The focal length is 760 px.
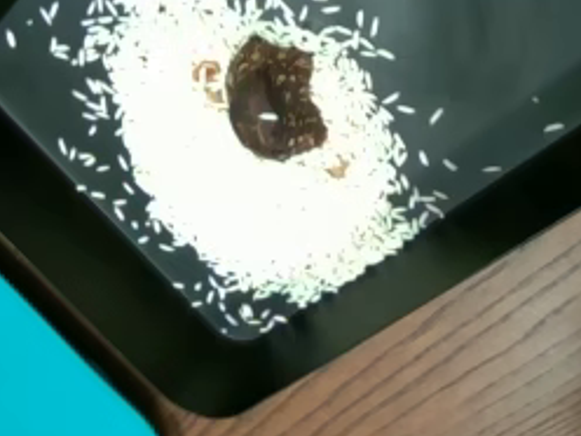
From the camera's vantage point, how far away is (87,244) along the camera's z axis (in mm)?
323

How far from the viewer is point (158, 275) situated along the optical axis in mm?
333

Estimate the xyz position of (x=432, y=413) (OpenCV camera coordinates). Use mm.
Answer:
(63, 87, 331)

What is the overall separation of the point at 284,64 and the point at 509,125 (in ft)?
0.269

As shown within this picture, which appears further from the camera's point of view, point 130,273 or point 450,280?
point 130,273

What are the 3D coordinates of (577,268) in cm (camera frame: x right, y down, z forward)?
(10.9, 1.9, 28.2)

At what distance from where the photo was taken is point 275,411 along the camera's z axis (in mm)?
356

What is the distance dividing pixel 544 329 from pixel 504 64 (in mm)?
109

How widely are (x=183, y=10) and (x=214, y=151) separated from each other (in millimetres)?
54

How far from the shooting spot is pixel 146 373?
0.310m

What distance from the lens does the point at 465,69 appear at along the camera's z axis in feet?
0.850

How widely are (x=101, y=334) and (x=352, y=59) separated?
0.480ft

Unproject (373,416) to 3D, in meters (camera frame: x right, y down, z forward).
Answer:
(0.038, 0.090, 0.341)

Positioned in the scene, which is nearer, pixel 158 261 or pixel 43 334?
pixel 158 261

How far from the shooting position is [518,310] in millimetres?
298

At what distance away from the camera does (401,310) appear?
0.902 ft

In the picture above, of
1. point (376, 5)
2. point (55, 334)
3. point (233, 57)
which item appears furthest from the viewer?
point (55, 334)

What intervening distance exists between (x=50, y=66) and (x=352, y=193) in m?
0.128

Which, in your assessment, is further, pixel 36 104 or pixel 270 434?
pixel 270 434

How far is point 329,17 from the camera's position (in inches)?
10.39

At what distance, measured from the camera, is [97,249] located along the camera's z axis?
32.4cm

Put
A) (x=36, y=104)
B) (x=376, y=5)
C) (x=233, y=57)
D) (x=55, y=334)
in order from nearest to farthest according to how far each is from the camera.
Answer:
(x=376, y=5) < (x=233, y=57) < (x=36, y=104) < (x=55, y=334)

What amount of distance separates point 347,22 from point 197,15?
5.5cm
